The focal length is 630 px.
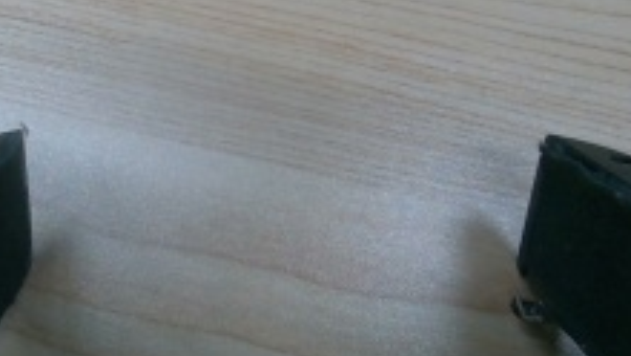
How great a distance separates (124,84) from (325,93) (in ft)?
0.123

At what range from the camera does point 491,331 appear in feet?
0.339

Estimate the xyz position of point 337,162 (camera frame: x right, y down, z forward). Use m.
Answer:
(0.003, -0.003, 0.112)

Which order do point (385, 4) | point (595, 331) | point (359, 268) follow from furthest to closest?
point (385, 4), point (359, 268), point (595, 331)

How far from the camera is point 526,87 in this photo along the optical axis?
0.124 meters

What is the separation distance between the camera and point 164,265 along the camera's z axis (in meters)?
0.099

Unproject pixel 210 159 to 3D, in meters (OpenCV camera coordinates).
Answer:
(-0.019, -0.003, 0.109)

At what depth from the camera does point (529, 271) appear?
102 millimetres

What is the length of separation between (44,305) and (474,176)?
0.075 metres

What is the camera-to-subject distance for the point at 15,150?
8.2cm

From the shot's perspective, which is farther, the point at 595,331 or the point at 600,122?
the point at 600,122

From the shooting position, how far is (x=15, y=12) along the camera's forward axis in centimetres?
11.6

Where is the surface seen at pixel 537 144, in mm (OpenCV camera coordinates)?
(39, -6, 119)

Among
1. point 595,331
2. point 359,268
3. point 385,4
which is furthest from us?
point 385,4

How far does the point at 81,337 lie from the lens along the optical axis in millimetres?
93

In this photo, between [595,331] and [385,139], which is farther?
[385,139]

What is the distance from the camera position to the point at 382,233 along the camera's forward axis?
0.353ft

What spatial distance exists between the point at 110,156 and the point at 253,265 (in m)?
0.032

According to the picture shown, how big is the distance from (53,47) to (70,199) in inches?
1.28

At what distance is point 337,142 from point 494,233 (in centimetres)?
3.0

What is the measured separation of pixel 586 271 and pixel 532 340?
0.96 inches

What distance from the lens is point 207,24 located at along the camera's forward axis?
0.121 metres

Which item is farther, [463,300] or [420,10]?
[420,10]
